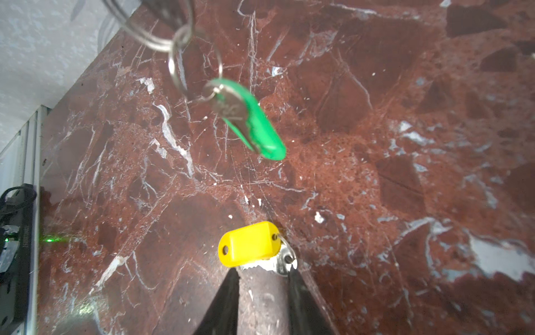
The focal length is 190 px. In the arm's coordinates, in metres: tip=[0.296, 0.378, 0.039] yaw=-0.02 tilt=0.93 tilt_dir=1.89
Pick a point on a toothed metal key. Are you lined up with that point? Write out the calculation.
Toothed metal key: at (279, 261)
Going straight down, the gripper lands at: (276, 271)
Offset right in the picture ≈ 0.002 m
Offset up in the picture ≈ 0.006 m
Picture right, in the arm's axes = (cos(yaw), sin(yaw)) = (cos(-0.02), sin(-0.02)) = (1.000, -0.020)
Picture up, in the arm's axes = (-sin(yaw), cos(yaw)) = (0.020, 1.000)
Move = offset right × picture right + offset up × picture up = 0.002 × (1.000, -0.020) + 0.006 × (0.020, 1.000) = (0.002, 0.006) m
Target = tip + move = (0.296, 0.378) + (0.002, 0.006) = (0.298, 0.384) m
Distance to move = √(0.002² + 0.006²) = 0.006 m
Lined up (within 0.02 m)? 0.006 < 0.02, so yes
